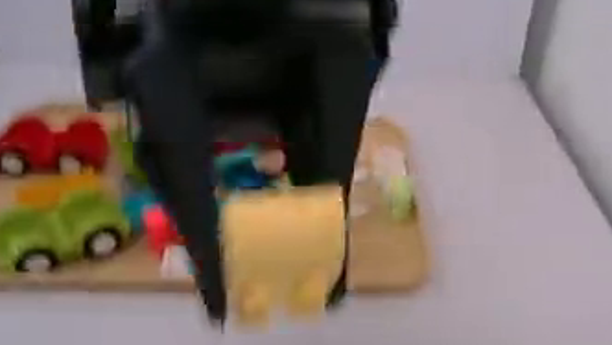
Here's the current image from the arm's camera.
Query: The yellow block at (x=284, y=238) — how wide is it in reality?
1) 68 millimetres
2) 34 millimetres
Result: 2) 34 millimetres
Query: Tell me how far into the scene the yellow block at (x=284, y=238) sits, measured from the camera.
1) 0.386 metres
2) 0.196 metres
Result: 2) 0.196 metres
